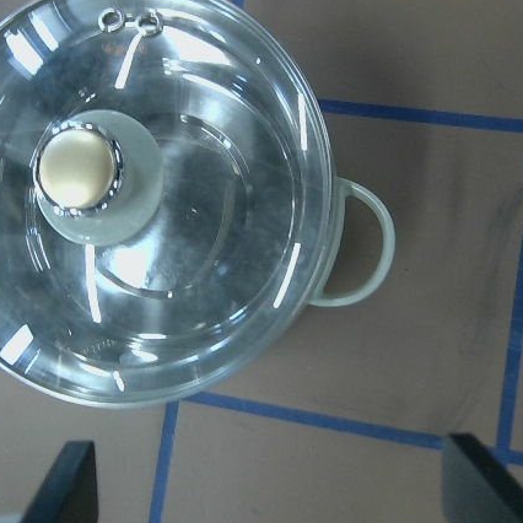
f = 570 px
With the wrist camera held in place, toward which side should the lid be moved to centre it horizontally in the image?
Answer: right
Which vertical direction in the frame moves the gripper away from the lid?
Answer: down
